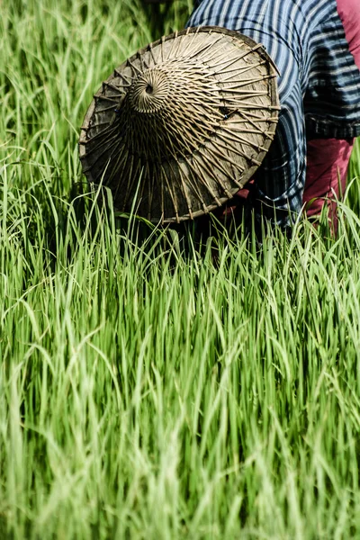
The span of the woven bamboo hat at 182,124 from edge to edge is 46 centimeters.
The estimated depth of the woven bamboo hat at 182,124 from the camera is 259 centimeters.
